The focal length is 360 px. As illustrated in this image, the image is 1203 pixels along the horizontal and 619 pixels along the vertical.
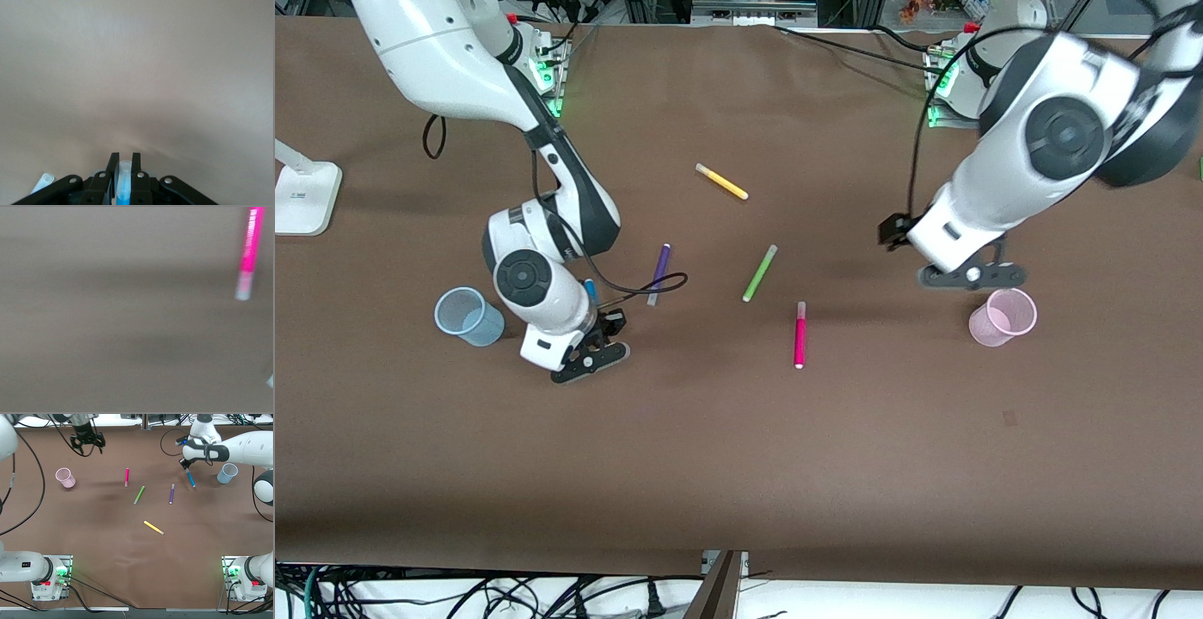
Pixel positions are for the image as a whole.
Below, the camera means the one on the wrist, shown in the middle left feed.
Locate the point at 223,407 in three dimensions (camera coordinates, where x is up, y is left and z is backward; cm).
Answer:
(-13.4, -11.8, -49.1)

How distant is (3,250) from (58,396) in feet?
0.659

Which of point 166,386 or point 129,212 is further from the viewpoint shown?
point 166,386

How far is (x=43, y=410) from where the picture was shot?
489mm

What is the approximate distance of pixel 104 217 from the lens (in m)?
0.414

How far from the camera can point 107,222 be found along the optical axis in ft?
1.364

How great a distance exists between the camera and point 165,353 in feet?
1.529

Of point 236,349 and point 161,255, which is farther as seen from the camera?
point 236,349

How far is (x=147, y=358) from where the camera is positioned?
467mm

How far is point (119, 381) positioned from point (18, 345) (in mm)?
138

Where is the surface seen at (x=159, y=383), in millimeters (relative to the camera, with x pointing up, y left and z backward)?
(-98, -31, -478)

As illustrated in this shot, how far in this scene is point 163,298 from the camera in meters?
0.444

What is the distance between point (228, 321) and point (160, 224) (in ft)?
0.491

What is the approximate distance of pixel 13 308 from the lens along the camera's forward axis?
0.445m

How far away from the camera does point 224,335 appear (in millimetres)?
459

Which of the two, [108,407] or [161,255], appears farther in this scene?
[108,407]

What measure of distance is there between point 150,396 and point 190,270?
176 millimetres

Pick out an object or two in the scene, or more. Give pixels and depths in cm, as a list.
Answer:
- pink marker [253, 242]: 41.5 cm
